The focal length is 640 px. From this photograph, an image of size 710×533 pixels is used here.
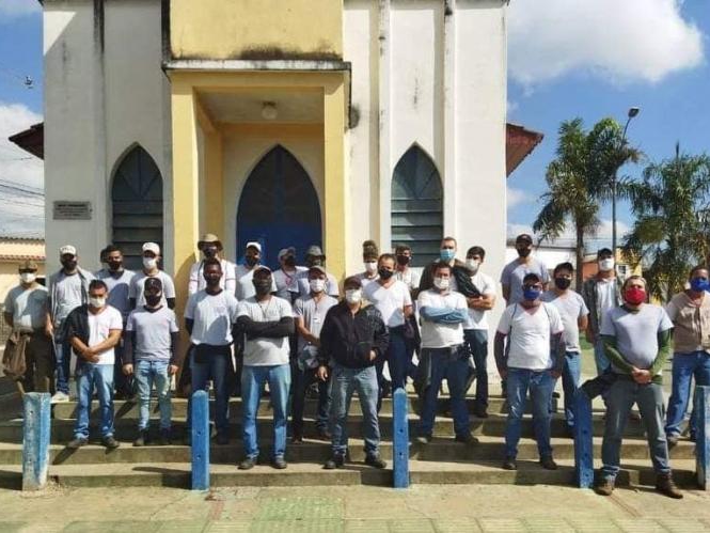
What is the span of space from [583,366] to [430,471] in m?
9.55

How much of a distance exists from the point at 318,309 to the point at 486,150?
403 cm

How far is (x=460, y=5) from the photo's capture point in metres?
9.23

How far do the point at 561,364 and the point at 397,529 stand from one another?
236 cm

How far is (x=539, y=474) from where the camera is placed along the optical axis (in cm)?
609

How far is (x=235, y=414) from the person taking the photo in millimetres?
7312

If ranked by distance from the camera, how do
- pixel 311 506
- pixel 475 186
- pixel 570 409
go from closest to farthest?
1. pixel 311 506
2. pixel 570 409
3. pixel 475 186

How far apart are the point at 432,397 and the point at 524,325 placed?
1.20 meters

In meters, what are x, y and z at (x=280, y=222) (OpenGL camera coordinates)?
(-1.14, 0.67, -9.77)

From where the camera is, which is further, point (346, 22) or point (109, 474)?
point (346, 22)

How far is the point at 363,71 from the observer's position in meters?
9.23

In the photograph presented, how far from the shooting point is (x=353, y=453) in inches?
257

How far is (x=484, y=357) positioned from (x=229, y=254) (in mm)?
4452

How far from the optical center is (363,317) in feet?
20.1

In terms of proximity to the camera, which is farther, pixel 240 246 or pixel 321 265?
pixel 240 246

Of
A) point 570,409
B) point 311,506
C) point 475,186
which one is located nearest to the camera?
point 311,506

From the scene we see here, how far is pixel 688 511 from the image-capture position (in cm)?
545

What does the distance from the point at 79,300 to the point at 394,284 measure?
3.63m

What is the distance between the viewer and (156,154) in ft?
30.1

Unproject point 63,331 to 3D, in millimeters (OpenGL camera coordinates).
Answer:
(-3115, -696, -6889)

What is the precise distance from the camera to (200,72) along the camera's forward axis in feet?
26.0

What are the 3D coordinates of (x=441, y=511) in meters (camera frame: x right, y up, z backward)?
(0.75, -2.11, -5.47)

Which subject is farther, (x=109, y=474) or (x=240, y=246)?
(x=240, y=246)
